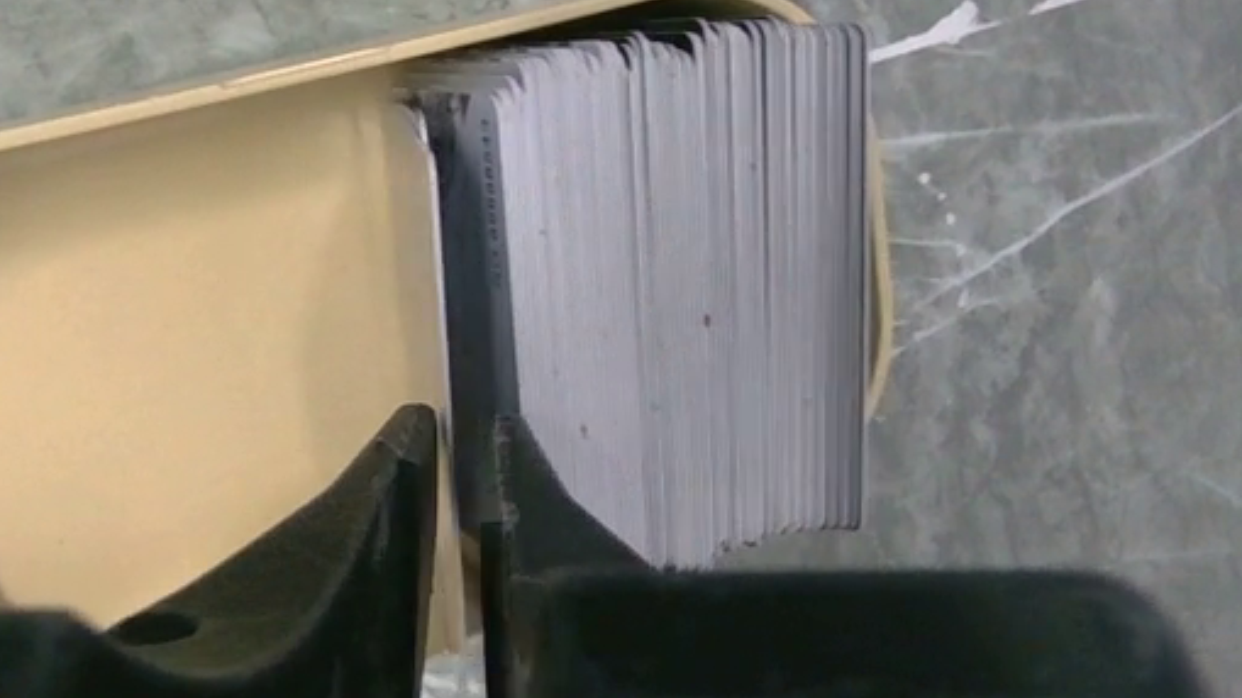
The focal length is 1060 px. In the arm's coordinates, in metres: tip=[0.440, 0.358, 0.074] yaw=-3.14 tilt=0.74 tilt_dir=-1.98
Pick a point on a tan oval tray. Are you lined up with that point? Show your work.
Tan oval tray: at (59, 338)
Where the gripper would land if lowered straight down: (362, 331)
Offset right in the image ~ -0.054 m
Offset up in the image ~ 0.003 m
Image right, in the arm's axes = (cos(yaw), sin(yaw)) = (cos(-3.14), sin(-3.14)) = (-1.000, -0.002)
Image up, in the arm's axes = (-sin(yaw), cos(yaw)) = (0.002, -1.000)
Move = offset right * image right + offset up * image up = -0.054 * (-1.000, -0.002) + 0.003 * (0.002, -1.000) = (0.054, -0.003) m
New position = tip + move = (0.440, 0.358) + (0.054, -0.003) = (0.494, 0.355) m
Distance to move = sqrt(0.054**2 + (-0.003)**2) = 0.054 m
Lined up (within 0.02 m)? 0.054 >= 0.02, so no
